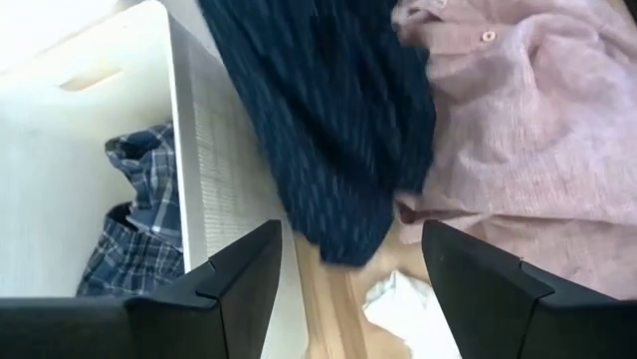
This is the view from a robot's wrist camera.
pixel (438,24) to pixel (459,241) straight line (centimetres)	34.7
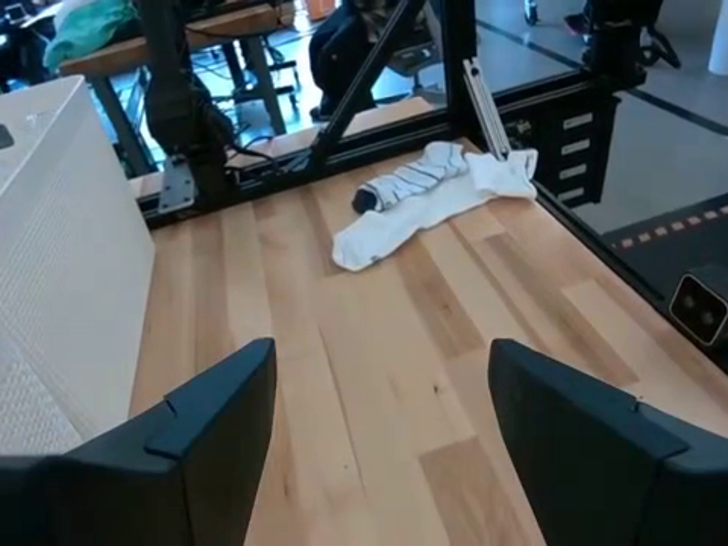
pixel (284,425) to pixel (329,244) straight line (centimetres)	23.8
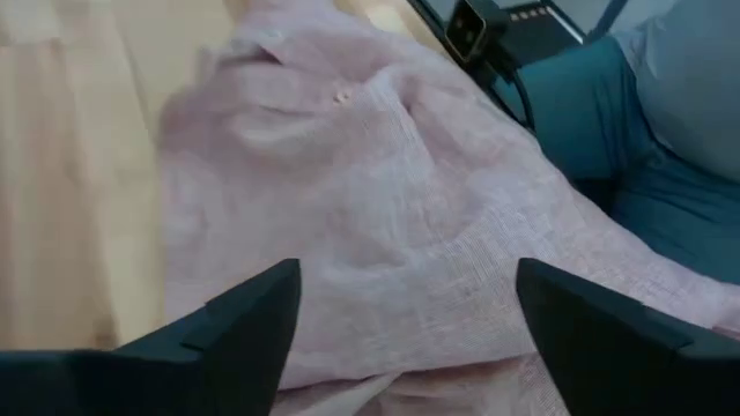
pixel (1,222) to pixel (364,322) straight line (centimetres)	24.1
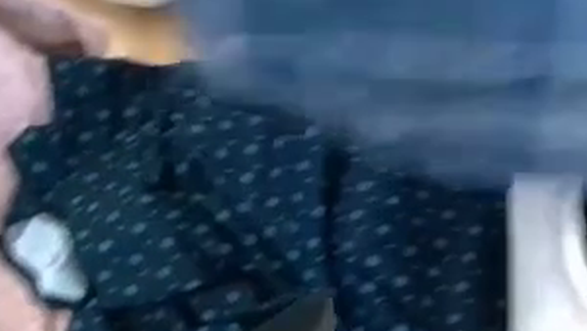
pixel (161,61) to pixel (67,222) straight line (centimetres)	13.8
